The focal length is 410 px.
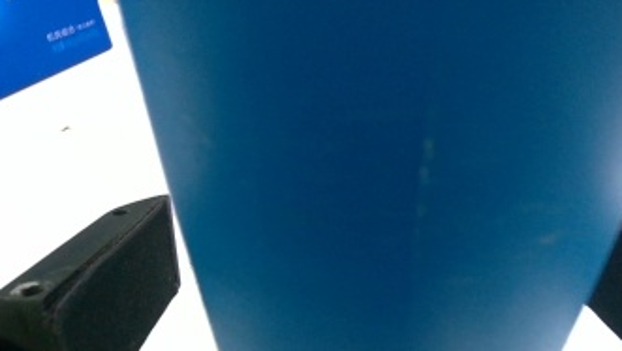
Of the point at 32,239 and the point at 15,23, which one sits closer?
the point at 32,239

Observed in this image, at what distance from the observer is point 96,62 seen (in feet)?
1.220

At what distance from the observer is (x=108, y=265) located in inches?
2.68

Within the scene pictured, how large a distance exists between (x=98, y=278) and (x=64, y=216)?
0.556ft

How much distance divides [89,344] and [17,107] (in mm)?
312

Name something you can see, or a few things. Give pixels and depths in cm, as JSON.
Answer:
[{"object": "blue box", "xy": [4, 36], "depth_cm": 31.3}]

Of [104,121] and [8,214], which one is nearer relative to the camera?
[8,214]

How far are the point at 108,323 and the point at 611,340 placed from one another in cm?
16.2

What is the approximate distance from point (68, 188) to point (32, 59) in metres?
0.168

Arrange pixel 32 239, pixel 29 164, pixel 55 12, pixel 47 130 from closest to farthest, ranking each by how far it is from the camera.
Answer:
pixel 32 239 → pixel 29 164 → pixel 47 130 → pixel 55 12

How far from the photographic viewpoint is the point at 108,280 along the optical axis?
6.8 cm

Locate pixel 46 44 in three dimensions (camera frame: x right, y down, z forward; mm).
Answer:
(-211, -105, 341)

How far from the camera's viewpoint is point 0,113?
0.992 feet

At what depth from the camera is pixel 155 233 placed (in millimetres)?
84

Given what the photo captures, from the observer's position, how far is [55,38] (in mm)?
347

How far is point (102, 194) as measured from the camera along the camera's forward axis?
22.3cm

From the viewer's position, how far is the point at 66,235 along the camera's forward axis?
199 mm

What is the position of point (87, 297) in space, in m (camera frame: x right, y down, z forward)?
(-0.034, 0.019, 0.063)
